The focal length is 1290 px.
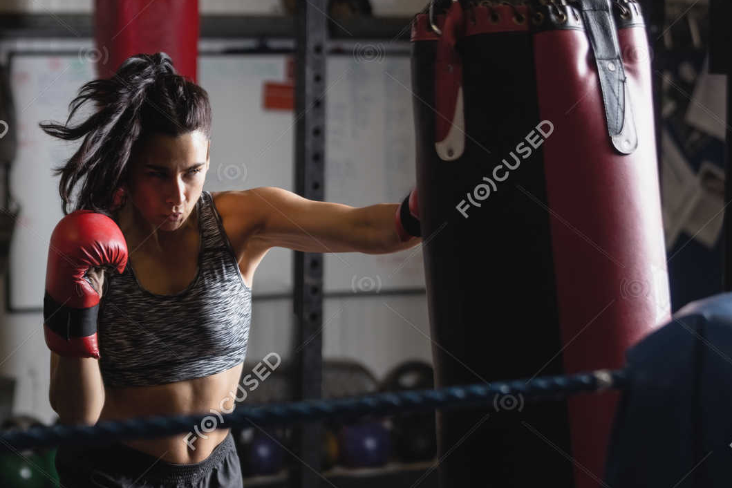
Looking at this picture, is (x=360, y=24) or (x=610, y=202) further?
(x=360, y=24)

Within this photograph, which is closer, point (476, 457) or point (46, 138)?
point (476, 457)

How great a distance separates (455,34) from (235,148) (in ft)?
13.5

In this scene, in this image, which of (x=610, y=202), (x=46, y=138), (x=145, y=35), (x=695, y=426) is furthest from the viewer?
(x=46, y=138)

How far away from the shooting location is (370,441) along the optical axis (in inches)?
252

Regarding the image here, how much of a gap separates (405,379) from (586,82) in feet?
15.3

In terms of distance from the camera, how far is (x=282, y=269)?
654 cm

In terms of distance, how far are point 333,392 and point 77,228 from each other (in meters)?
4.28

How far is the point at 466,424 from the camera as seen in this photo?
2.31 metres

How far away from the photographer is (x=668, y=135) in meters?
5.85

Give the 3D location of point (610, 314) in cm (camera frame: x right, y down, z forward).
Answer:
(41, 12, 219)

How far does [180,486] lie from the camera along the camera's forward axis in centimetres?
251

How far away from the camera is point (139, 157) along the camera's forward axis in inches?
99.5

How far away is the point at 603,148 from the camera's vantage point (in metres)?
2.23

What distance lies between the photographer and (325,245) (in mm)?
2716

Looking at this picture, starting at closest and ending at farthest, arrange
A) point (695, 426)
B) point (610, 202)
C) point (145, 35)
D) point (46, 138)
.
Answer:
point (695, 426)
point (610, 202)
point (145, 35)
point (46, 138)

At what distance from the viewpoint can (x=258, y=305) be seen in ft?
21.1

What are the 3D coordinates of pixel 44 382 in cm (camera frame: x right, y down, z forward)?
(-154, 66, 608)

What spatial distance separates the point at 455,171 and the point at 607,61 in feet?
1.06

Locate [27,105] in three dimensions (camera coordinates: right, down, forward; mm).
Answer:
(-1580, -648, 5955)

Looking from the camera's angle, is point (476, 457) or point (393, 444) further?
point (393, 444)

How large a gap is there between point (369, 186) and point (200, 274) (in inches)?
163

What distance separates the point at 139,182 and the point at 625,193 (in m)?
0.95
